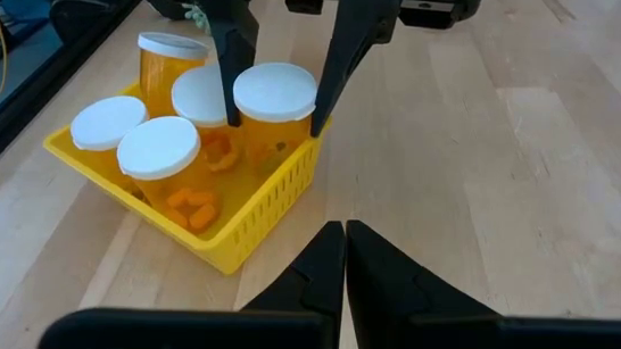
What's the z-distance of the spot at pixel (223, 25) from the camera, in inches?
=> 8.0
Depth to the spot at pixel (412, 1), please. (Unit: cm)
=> 19.4
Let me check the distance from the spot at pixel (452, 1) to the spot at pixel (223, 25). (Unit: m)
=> 0.120
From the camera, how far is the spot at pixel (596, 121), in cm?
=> 28.9
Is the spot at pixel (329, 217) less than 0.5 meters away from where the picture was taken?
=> Yes
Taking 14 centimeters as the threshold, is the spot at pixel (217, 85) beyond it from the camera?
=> Yes
